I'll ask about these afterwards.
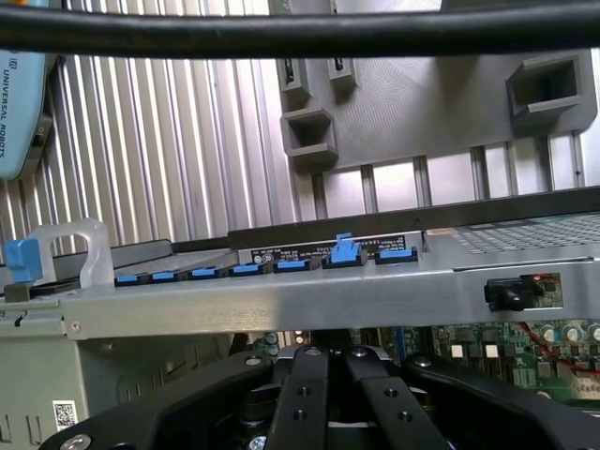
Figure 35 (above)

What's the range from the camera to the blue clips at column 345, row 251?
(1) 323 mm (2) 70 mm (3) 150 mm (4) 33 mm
3
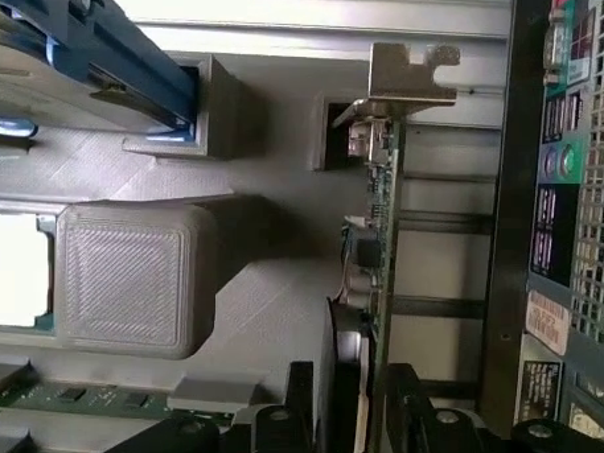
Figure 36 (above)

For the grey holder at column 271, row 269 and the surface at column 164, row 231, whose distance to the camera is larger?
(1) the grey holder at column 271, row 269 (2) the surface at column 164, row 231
1
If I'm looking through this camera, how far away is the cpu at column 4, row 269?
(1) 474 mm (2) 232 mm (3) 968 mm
2
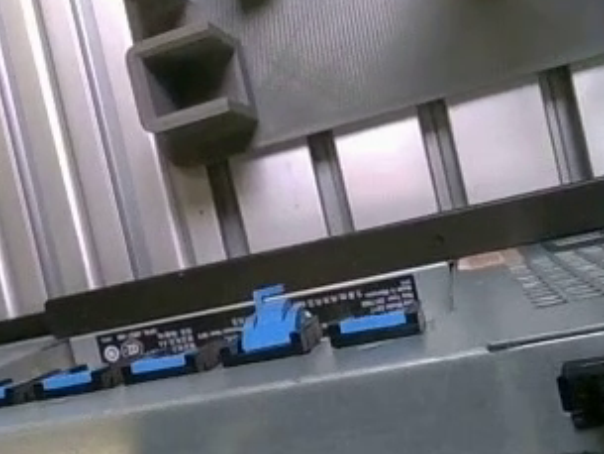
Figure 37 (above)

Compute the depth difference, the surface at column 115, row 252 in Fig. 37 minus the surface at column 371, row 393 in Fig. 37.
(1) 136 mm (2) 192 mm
2
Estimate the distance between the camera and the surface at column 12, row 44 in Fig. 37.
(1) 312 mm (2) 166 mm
1
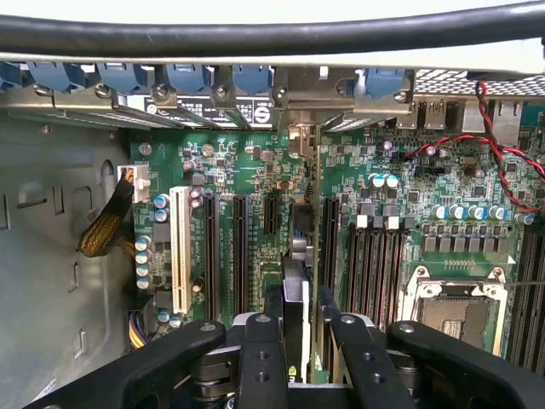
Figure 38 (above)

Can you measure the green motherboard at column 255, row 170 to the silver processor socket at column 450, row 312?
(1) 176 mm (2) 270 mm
1
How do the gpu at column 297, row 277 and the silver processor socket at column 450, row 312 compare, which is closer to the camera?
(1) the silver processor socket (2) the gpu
2
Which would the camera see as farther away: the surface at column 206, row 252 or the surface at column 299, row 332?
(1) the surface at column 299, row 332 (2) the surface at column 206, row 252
2
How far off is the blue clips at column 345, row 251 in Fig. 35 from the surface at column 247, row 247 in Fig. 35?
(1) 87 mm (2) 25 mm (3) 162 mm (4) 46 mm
3
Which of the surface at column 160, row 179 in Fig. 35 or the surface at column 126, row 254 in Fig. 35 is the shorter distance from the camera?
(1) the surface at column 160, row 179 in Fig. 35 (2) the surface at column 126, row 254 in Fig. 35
2
